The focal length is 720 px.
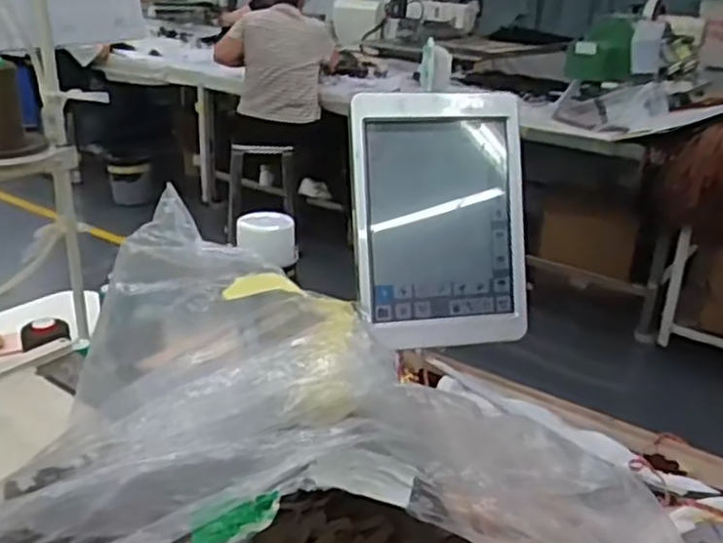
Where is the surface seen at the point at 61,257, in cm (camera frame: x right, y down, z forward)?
(-45.0, -2.1, 108.0)

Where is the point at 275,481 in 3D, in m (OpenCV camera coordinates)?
(-0.046, 0.112, 0.384)

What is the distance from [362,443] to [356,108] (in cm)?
28.8

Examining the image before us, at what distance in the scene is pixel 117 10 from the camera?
102.8cm

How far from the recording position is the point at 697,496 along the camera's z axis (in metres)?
0.64

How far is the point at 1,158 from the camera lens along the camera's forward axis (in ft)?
3.03

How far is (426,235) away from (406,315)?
0.07 m

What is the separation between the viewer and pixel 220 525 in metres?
0.41

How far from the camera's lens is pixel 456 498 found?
0.39 metres

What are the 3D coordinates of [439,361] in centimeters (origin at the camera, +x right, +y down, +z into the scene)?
(9.4, 10.9, 86.6)

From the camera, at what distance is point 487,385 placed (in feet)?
2.67

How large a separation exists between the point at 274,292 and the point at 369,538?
178 mm

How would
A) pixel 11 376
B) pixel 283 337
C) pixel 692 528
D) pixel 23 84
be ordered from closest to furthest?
pixel 283 337 < pixel 692 528 < pixel 11 376 < pixel 23 84

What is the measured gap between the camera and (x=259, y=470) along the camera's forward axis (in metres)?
0.39

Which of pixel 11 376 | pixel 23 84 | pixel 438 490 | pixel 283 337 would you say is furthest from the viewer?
pixel 23 84

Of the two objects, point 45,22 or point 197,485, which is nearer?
point 197,485

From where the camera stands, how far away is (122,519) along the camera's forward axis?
1.361ft

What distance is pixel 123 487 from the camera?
39.8 cm

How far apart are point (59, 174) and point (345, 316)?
0.75m

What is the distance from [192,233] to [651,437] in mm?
503

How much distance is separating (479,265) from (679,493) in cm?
27.3

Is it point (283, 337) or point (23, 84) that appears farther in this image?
point (23, 84)

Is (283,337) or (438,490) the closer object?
(438,490)
